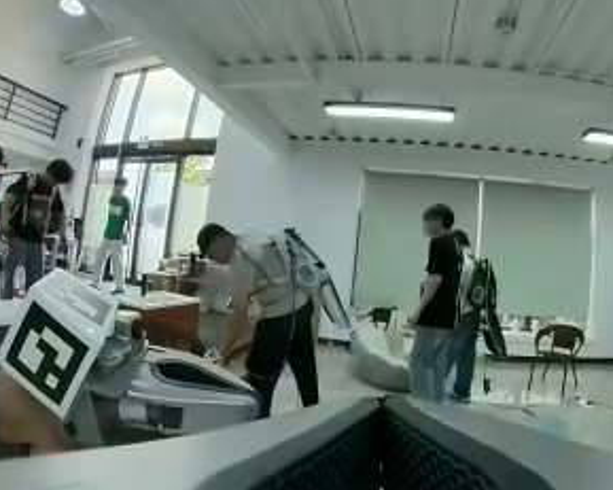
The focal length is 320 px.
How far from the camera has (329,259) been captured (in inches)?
183.43

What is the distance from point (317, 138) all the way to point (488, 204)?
2.780 m

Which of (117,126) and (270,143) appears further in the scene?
(117,126)

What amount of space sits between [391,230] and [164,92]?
17.691ft

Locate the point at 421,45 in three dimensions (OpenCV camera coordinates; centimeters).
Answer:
(84.1, -160.8, 219.6)

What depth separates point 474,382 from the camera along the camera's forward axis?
297.7 cm

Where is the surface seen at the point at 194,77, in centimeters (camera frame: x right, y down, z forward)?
(-109.7, -153.7, 284.2)

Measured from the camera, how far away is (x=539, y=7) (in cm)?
143.4

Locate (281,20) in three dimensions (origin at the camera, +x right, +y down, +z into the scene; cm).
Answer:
(-26.6, -171.4, 222.1)

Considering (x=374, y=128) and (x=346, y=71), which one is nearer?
(x=346, y=71)

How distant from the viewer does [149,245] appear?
6.087 metres

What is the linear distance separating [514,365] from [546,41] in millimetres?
3819

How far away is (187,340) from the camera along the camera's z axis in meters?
2.454

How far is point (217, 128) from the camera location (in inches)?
223.39

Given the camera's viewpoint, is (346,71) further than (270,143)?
No

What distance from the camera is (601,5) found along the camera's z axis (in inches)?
46.52

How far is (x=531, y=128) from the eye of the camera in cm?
308.7

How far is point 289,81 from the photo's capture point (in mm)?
2752

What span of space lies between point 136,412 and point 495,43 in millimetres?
2818

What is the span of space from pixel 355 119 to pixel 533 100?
219.5cm

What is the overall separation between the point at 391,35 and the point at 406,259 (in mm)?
3021

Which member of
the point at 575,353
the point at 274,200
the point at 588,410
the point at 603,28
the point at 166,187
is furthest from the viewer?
the point at 166,187

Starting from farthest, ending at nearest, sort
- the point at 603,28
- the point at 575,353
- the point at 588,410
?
the point at 575,353 → the point at 588,410 → the point at 603,28
